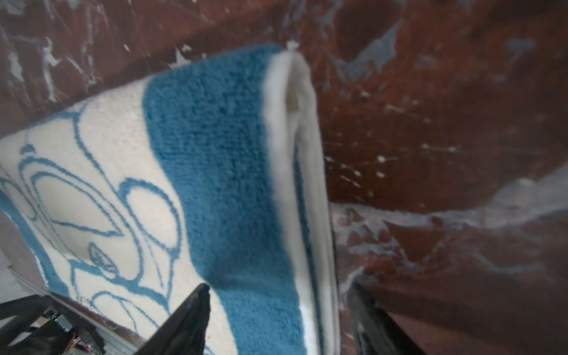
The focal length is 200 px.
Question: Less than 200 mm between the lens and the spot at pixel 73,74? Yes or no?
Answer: Yes.

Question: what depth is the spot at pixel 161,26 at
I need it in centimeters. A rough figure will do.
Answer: Approximately 8 cm.

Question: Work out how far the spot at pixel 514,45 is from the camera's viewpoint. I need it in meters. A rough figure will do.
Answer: Approximately 0.05 m.

